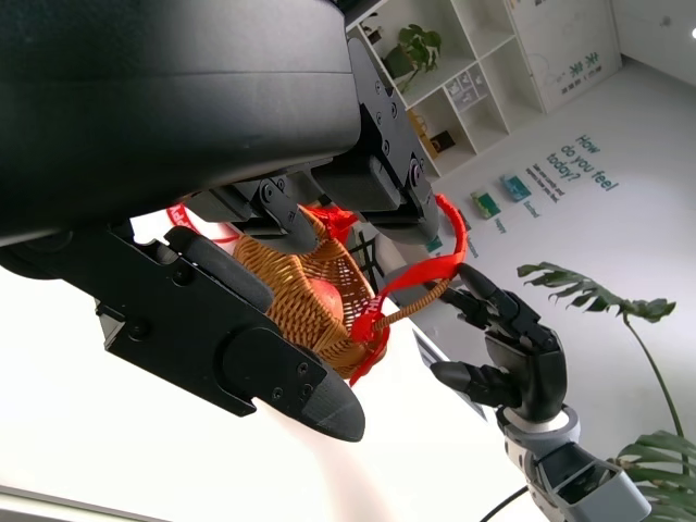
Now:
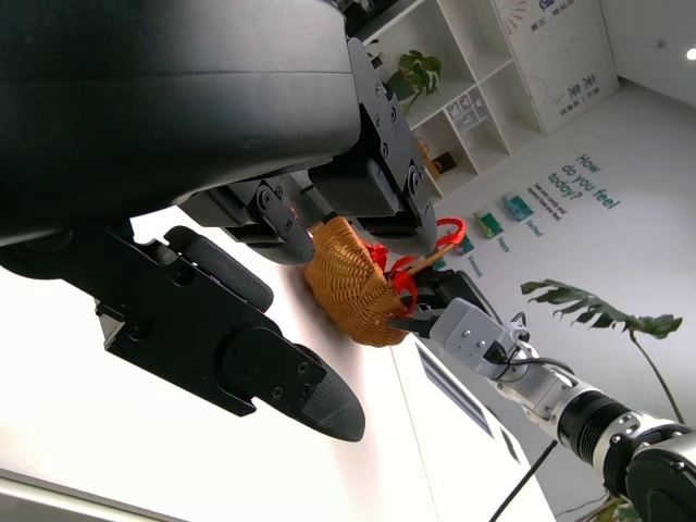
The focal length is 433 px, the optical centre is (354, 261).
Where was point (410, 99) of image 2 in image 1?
[409, 75]
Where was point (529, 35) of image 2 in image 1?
[532, 10]
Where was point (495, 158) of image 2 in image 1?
[494, 137]
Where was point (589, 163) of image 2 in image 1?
[589, 144]
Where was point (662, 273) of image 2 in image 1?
[657, 256]
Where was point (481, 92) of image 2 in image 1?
[481, 69]
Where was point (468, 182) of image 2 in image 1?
[466, 161]
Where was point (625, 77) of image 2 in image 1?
[629, 56]
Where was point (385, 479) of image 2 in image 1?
[383, 470]
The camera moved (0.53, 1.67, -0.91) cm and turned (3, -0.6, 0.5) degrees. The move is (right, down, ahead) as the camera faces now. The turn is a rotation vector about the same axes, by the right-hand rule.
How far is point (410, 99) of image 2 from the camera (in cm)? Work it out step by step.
Match in image 1: (409, 75)
Lens distortion: small
With the camera's turn undone = (409, 75) rotated by (-3, 0.6, -0.5) degrees = (411, 101)
Disparity in y = 101 - 99 = 2 px, too small to triangulate
Estimated depth ≈ 368.2 cm
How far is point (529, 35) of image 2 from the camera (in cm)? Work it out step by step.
Match in image 1: (532, 10)
Lens distortion: small
With the camera's turn undone = (532, 10) rotated by (-3, 0.6, -0.5) degrees = (530, 37)
Disparity in y = 37 - 35 = 2 px, too small to triangulate
Estimated depth ≈ 332.1 cm
